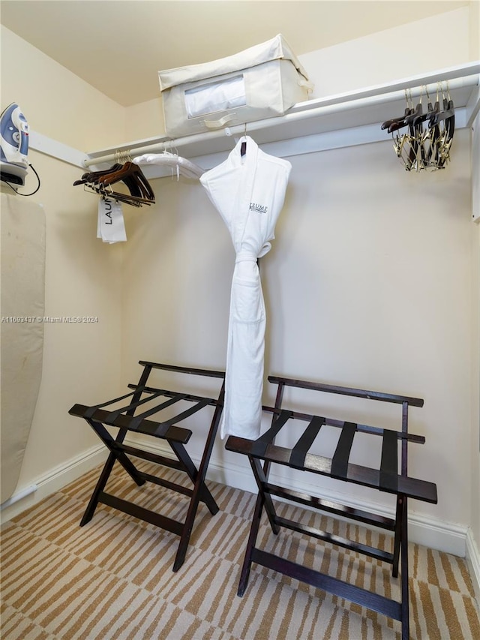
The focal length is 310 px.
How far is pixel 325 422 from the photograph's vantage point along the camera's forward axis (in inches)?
56.4

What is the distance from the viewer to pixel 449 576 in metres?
1.36

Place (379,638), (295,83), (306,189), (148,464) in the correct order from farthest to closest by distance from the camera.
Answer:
(148,464) → (306,189) → (295,83) → (379,638)

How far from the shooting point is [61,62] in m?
1.81

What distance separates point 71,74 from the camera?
6.20 ft

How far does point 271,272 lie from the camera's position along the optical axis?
182cm

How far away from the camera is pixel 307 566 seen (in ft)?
4.63

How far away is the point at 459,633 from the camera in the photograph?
1.13m

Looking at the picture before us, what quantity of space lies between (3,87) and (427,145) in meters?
2.07

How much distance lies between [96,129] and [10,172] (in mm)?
798

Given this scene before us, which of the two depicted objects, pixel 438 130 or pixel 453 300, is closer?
pixel 438 130

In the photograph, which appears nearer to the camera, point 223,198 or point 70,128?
point 223,198

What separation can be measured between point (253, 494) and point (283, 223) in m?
1.63

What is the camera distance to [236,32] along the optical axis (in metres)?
1.60

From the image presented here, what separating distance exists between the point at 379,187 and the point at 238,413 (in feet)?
4.29

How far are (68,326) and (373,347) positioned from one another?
5.89 ft

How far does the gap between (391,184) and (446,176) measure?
0.76 feet

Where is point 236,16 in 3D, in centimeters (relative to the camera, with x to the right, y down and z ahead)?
(-2, -146, 150)

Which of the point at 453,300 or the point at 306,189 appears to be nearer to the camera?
the point at 453,300

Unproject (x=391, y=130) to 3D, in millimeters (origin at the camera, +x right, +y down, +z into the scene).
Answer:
(586, -733, 1209)

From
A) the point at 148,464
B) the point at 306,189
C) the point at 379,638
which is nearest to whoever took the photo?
the point at 379,638

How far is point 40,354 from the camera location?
1714mm

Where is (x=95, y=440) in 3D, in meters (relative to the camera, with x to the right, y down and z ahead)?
(-1.01, 0.84, 2.18)
